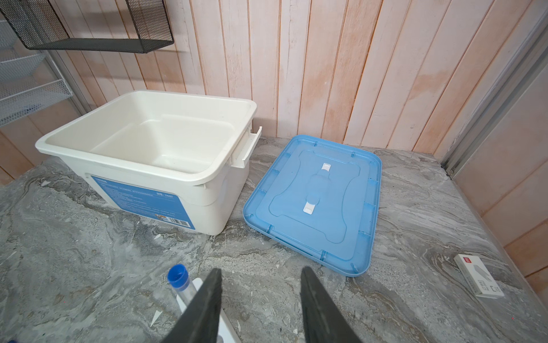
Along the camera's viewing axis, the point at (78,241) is 0.374 m out.
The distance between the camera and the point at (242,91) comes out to 0.557 m.
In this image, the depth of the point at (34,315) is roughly 0.289 m.
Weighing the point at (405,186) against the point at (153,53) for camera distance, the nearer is the point at (405,186).
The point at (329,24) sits 0.423 m from the camera.
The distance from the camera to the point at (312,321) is 0.072 m.
